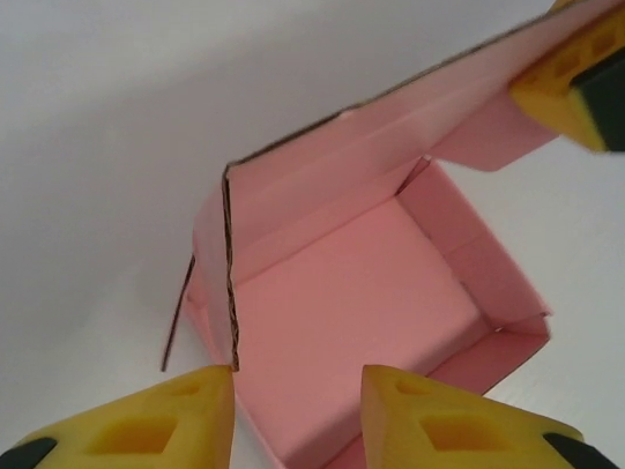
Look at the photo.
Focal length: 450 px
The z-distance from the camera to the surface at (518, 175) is 31 cm.
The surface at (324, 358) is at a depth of 24 cm.
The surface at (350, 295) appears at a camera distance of 25 cm.
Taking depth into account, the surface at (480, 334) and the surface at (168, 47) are 25 cm apart.
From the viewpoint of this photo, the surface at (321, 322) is 24 cm away.
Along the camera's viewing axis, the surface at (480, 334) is 26 cm out.
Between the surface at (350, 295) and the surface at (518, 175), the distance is 15 cm.
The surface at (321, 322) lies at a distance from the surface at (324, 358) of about 2 cm.
